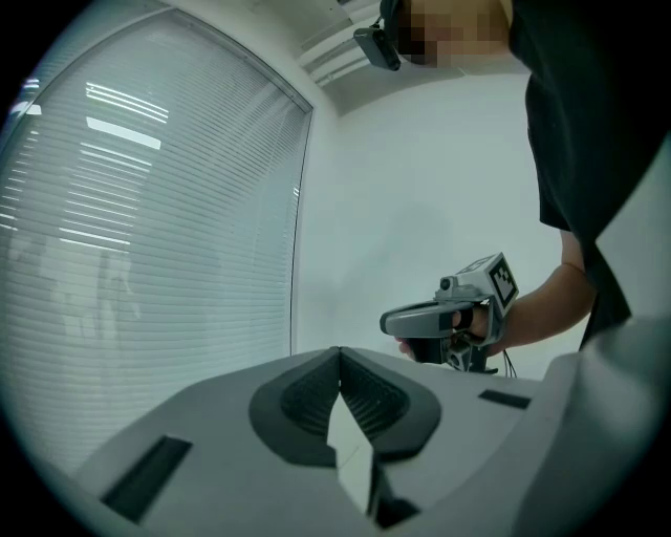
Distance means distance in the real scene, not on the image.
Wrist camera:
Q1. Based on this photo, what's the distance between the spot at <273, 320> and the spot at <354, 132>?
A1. 135.7 cm

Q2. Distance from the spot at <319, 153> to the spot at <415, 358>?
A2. 106.9 cm

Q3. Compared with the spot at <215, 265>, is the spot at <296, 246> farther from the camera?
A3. yes

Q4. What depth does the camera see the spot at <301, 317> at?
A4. 62.8 cm

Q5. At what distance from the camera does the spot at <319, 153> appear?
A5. 83.6 cm

